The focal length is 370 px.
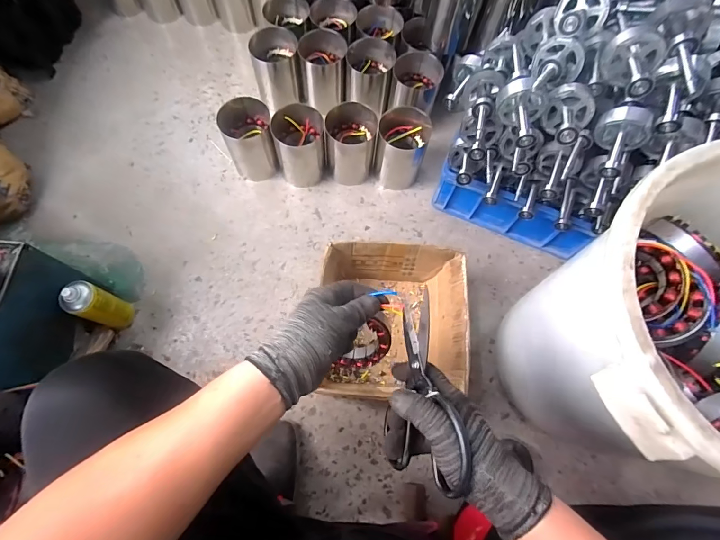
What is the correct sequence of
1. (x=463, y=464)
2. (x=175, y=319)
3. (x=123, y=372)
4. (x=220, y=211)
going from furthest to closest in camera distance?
(x=220, y=211), (x=175, y=319), (x=123, y=372), (x=463, y=464)

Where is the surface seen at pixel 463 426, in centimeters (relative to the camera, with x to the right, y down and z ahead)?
(9.0, 13.9, 32.5)

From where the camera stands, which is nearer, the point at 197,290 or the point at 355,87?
the point at 197,290

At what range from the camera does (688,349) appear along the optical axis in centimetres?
51.4

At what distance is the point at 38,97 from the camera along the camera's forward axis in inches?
39.44

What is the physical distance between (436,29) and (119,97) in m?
0.860

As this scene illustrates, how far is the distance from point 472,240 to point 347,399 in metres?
0.487

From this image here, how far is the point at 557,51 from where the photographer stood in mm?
653

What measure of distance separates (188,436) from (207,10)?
127.2cm

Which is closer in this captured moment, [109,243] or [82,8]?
[109,243]

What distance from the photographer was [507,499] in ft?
1.013

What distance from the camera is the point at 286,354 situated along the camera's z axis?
333 mm

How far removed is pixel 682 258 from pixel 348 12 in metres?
0.946

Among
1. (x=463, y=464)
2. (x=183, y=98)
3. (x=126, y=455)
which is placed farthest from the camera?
(x=183, y=98)

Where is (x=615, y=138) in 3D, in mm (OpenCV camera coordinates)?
(413, -211, 632)

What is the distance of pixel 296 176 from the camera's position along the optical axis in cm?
94.7

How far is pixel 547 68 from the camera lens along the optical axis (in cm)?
61.8

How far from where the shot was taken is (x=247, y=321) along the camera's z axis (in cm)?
83.0

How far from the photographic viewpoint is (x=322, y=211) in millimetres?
942

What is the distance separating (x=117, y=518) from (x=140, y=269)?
0.719m

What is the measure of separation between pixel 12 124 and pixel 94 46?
0.327 meters

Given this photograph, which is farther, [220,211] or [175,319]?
[220,211]

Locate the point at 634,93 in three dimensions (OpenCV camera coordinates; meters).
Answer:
(0.396, -0.255, 0.570)
